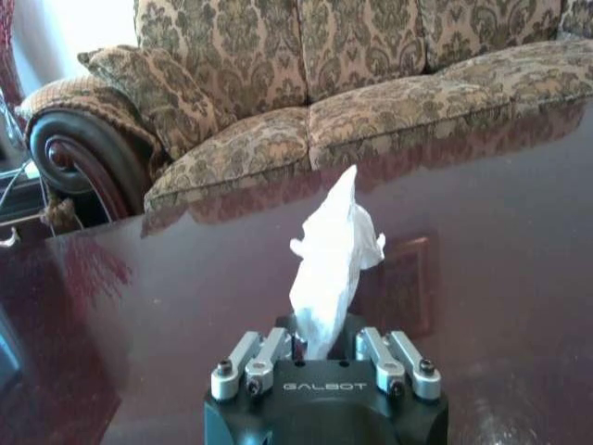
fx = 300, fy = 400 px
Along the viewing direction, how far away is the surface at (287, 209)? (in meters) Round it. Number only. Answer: 0.40
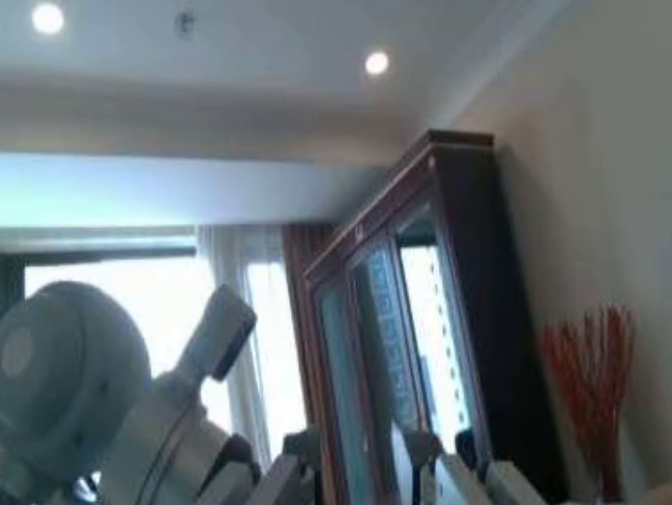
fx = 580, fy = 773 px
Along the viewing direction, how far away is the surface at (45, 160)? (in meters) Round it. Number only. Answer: 2.52
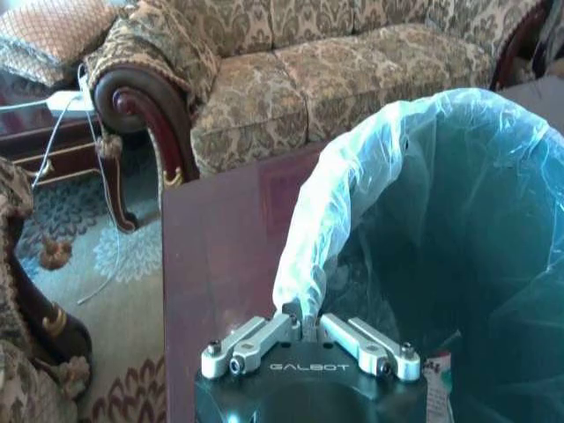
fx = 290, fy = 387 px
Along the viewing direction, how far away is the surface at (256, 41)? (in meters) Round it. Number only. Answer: 1.61
